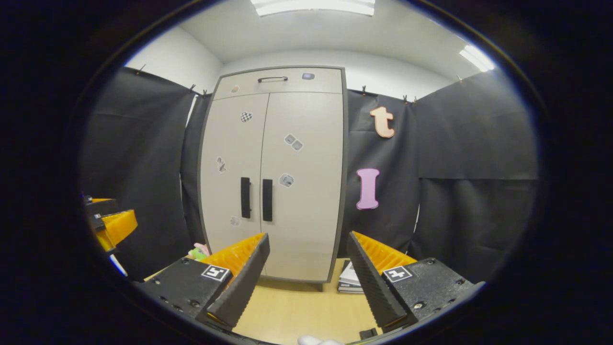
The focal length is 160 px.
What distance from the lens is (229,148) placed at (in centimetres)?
48.3

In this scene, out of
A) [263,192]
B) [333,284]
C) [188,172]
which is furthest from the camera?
[188,172]

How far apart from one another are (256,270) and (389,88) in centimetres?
164.2

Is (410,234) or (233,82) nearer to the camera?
(233,82)

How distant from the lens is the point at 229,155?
0.484 metres

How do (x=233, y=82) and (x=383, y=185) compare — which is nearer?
(x=233, y=82)

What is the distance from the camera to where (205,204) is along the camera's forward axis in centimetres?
49.1

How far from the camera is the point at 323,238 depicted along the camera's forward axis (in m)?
0.485

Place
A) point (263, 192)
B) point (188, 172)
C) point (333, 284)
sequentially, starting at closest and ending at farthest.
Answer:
point (263, 192)
point (333, 284)
point (188, 172)

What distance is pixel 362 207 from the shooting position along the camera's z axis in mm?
1012

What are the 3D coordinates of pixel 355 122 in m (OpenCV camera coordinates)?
(0.357, -0.453, 1.055)

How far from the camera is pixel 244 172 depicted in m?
0.485

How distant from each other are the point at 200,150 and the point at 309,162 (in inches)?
16.48

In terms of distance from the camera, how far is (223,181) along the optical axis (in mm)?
487

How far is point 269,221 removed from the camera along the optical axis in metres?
0.476

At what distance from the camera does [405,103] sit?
105.6 centimetres

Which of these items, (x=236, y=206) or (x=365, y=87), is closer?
(x=236, y=206)

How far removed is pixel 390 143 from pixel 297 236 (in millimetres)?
1009

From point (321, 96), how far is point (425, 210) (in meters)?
1.165

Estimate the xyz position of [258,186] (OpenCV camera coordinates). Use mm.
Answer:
(-159, 39, 486)

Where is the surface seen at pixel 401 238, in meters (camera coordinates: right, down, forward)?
(0.781, 0.594, 1.014)

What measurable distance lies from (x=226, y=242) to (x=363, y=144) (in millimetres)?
1058

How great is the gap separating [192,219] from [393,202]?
1.578 meters
